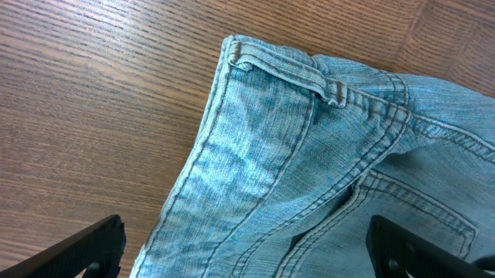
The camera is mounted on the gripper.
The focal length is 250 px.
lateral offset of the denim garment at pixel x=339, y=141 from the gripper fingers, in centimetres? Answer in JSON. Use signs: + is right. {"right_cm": 4.7}
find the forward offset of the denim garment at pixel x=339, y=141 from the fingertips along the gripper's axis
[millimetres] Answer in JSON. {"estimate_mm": 43}
